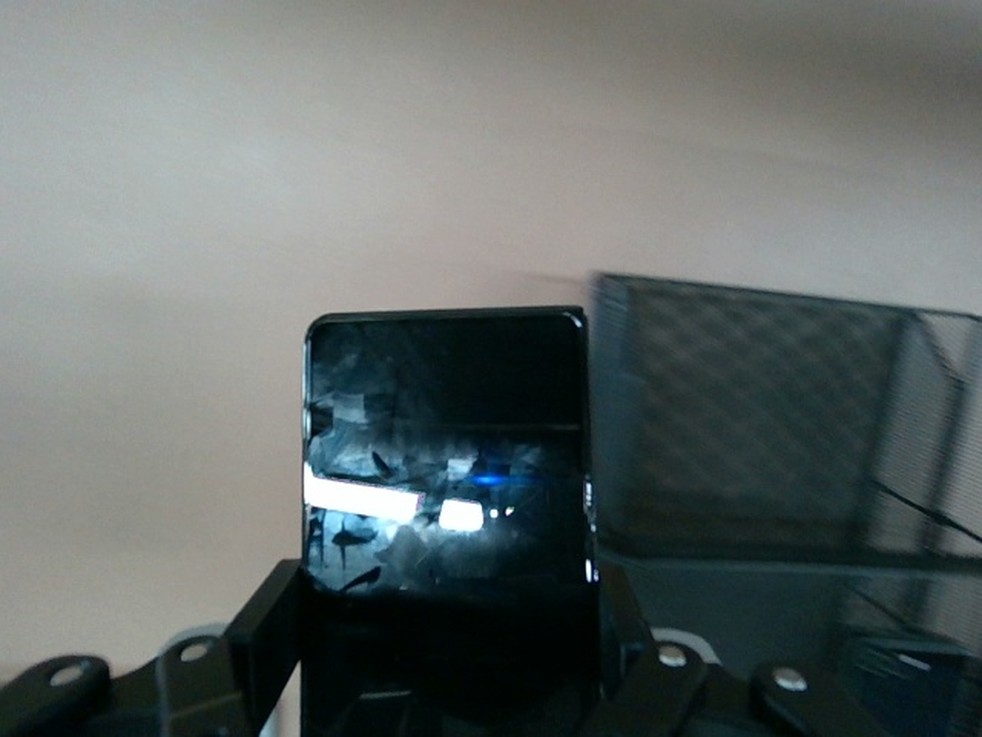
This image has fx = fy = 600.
The phone at (x=448, y=418) — depth?

It's 6.1 inches away.

The phone at (x=448, y=418): how wide?

The phone at (x=448, y=418): about 2.9 inches.

